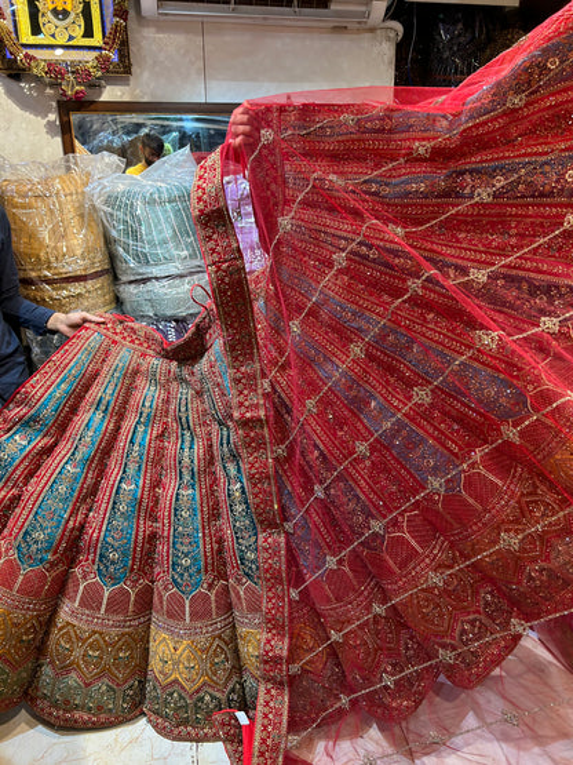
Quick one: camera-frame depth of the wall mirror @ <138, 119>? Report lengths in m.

approx. 2.73 m

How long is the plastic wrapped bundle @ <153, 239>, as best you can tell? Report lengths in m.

approx. 0.50 m

